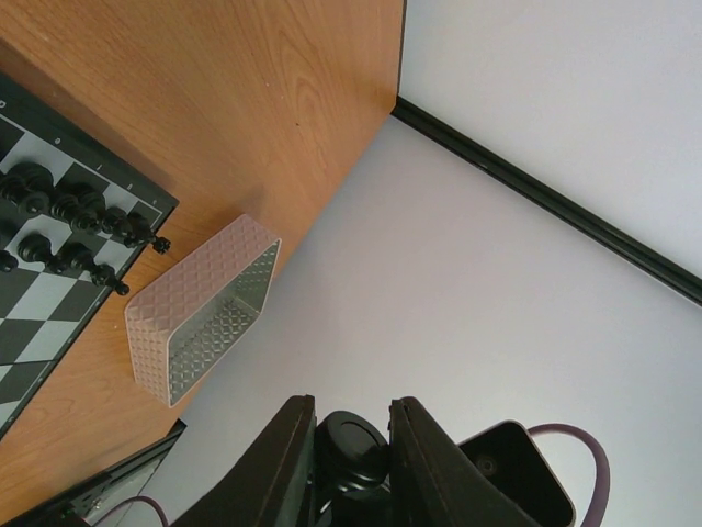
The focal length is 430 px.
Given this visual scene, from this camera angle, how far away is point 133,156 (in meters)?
0.276

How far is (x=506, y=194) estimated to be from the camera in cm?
81.7

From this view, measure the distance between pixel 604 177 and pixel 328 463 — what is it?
0.722 meters

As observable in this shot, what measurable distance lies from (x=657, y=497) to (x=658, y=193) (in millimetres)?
514

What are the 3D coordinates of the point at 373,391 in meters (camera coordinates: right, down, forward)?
(0.047, 0.229, 0.778)

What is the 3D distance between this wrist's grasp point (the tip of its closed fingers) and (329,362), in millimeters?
708

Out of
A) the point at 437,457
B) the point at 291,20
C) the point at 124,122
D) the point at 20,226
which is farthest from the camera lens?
the point at 291,20

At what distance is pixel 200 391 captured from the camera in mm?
789

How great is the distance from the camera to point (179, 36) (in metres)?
0.252

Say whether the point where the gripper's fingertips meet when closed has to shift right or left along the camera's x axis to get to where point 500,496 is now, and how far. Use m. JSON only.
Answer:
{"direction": "right", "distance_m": 0.018}

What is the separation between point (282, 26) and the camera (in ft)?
1.097

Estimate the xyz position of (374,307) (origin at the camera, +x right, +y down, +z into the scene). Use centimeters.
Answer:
(5.0, 8.0, 79.9)

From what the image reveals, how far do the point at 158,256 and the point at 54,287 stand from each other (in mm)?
119

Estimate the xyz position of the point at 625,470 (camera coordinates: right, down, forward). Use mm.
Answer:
(478, 353, 729)

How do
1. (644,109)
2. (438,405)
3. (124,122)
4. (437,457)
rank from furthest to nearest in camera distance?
(438,405) > (644,109) > (124,122) > (437,457)

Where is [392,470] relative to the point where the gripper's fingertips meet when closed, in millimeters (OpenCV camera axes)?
(8, 10, -1)

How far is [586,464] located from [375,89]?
688mm

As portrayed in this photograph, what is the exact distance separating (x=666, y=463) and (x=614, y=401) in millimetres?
126

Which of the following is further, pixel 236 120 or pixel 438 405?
pixel 438 405

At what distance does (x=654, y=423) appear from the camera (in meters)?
0.737

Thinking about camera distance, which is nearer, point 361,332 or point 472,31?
point 472,31

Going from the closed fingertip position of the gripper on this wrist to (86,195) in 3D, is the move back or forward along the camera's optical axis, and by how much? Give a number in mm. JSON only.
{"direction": "forward", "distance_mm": 137}

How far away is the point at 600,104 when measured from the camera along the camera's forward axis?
53.6 centimetres

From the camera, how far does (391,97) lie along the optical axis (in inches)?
28.33

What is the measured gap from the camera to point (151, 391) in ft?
1.524

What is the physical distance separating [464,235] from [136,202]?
2.107 ft

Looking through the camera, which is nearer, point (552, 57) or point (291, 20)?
point (291, 20)
